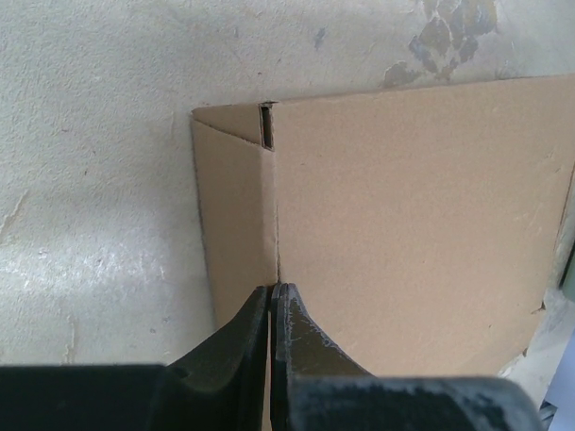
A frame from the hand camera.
which nearer the spot at (254, 142) vs the spot at (135, 324) = The spot at (254, 142).
larger camera distance the spot at (291, 189) or the spot at (515, 380) = The spot at (515, 380).
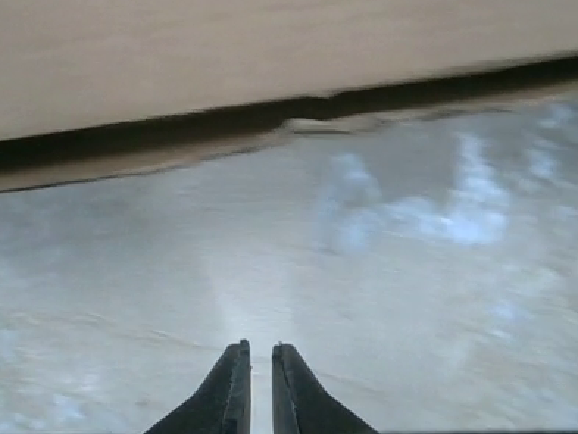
larger camera distance the spot at (489, 314) or the spot at (266, 19) = The spot at (489, 314).
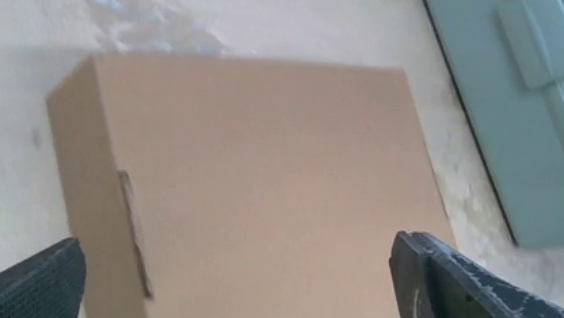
larger camera distance the spot at (105, 142) or the spot at (481, 52) = The spot at (481, 52).
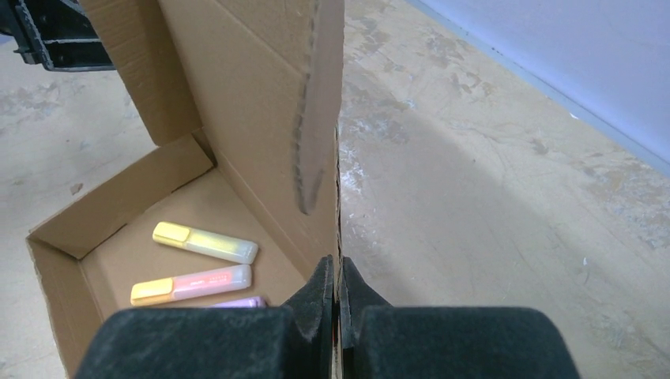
larger camera distance the spot at (552, 224) or the spot at (231, 342) = The spot at (552, 224).
